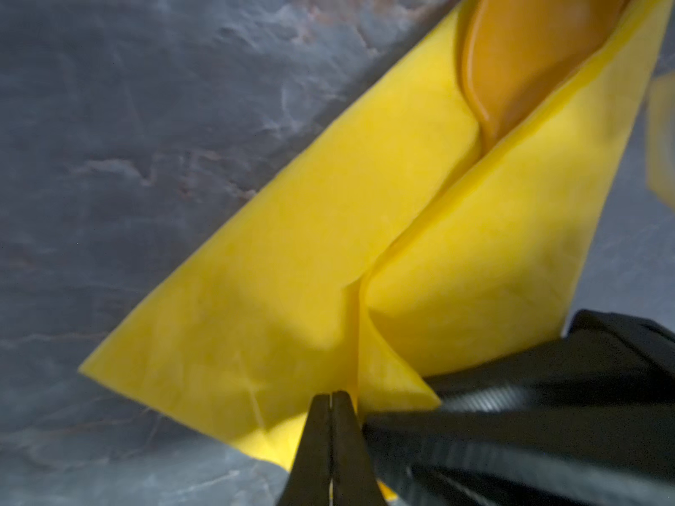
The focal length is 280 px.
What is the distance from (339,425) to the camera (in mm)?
76

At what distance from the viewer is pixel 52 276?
2.46 inches

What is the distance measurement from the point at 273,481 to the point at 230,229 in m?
0.095

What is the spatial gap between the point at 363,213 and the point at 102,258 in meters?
0.066

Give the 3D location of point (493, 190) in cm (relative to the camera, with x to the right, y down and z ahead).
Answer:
(4.6, -1.7, 8.7)

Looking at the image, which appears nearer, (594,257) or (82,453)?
(82,453)

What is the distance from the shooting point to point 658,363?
0.082m

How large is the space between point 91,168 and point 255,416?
0.258 ft

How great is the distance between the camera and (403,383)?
0.090 metres

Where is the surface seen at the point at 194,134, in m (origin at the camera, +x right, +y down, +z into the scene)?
(-0.033, -0.026, 0.064)

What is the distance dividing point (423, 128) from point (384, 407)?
80 millimetres

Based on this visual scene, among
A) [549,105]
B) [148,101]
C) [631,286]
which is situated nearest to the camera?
[148,101]

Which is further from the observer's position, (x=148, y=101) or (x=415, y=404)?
(x=415, y=404)

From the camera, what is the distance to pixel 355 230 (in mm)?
82

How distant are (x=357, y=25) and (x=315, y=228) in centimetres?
4.8

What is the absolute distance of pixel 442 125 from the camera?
3.23 inches

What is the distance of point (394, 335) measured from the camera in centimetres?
9.3

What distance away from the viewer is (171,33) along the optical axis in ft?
0.186

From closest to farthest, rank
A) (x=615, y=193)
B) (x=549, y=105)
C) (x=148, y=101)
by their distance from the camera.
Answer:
(x=148, y=101), (x=549, y=105), (x=615, y=193)

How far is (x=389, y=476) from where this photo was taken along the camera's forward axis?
8.4 cm

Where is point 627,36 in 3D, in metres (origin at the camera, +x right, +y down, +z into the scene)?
(0.086, -0.060, 0.088)

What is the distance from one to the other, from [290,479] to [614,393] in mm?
92

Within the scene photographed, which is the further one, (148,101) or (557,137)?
(557,137)
